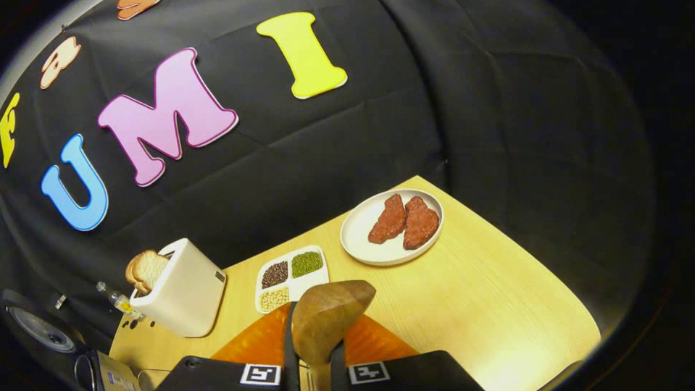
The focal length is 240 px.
> Order the spoon seen at column 327, row 310 and the spot at pixel column 364, row 268 by distance to the camera: which is closest?
spoon seen at column 327, row 310
> Find the distance between the spot at pixel column 501, row 156 and the camera. (in cm)
62.4
> Need the closer of the spot at pixel column 471, row 106 and the spot at pixel column 298, row 350 to the camera.
spot at pixel column 298, row 350
> The spot at pixel column 232, row 99 is how far from the camera? (in cm)
47.8
> distance from camera to the spot at pixel column 196, row 343? (in cm)
31.0
